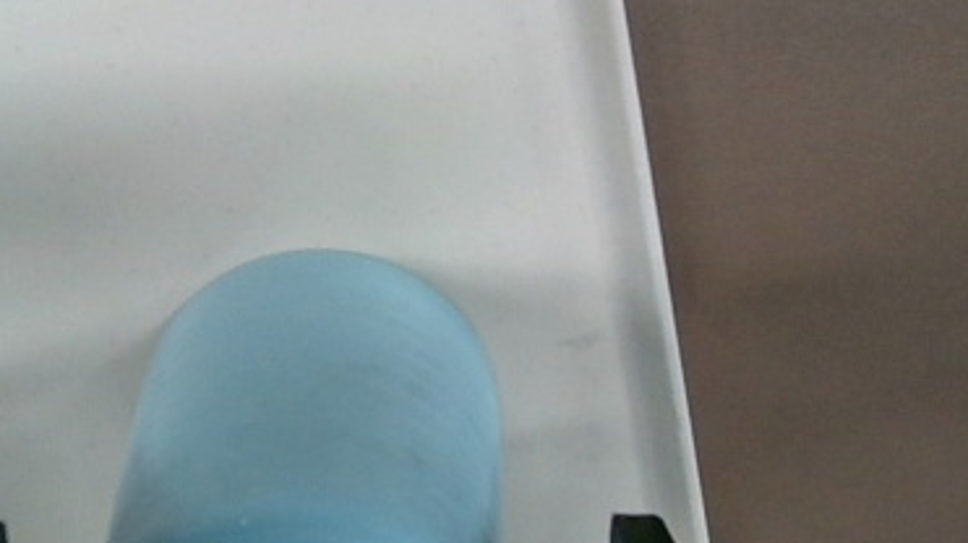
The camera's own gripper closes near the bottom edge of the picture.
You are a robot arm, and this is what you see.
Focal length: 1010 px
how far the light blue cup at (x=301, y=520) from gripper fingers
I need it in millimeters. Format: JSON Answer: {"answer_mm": 41}
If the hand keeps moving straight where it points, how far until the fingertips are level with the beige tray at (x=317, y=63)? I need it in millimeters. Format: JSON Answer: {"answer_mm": 41}
